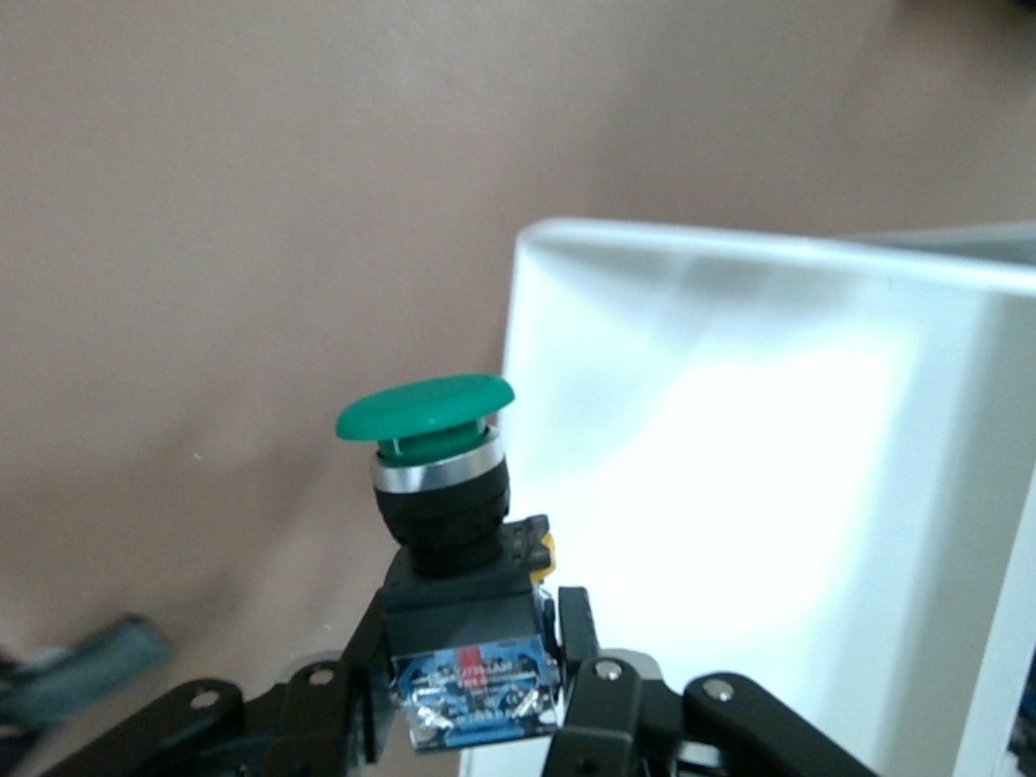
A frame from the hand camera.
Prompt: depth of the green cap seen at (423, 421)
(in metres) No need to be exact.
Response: The green cap seen at (423, 421) sits about 0.13 m away.

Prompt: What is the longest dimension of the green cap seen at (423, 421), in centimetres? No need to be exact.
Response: Around 4 cm long.

